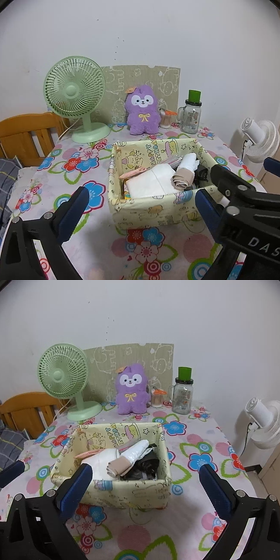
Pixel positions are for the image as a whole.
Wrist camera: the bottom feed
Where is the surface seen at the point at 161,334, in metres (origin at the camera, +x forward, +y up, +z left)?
(0.491, 0.379, -0.091)

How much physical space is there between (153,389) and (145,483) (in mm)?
472

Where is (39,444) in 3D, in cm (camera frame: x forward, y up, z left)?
(38.4, -8.4, 38.0)

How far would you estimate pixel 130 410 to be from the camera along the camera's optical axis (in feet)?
1.722

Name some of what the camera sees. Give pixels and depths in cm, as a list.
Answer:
- fabric basket (125, 495): 17.2 cm

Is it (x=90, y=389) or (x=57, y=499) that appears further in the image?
(x=90, y=389)

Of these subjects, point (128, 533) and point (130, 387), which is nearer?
point (128, 533)

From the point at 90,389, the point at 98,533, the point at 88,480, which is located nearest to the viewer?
the point at 88,480

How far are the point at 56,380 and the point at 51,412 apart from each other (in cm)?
40.3

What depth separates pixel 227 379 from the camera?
0.556 meters

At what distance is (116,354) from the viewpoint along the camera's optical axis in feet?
1.810

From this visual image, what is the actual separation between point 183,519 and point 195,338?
65.3 centimetres

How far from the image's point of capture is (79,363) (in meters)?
0.386

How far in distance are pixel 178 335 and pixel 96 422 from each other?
0.508 metres

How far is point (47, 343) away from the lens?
50.3 cm

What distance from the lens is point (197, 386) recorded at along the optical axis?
596 mm

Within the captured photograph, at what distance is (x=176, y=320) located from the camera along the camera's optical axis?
450mm

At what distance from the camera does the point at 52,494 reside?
0.062m
